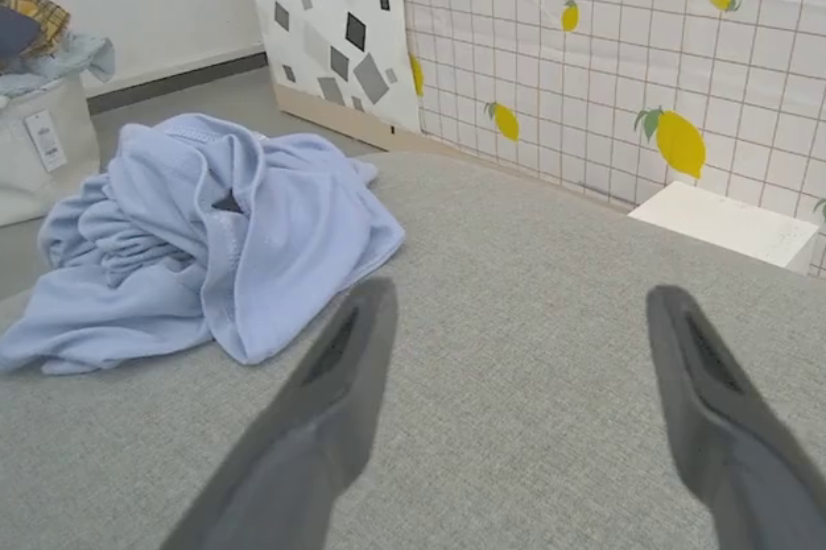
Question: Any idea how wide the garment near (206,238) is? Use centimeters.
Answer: Around 22.1 cm

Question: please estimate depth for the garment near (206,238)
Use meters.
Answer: Around 0.316 m

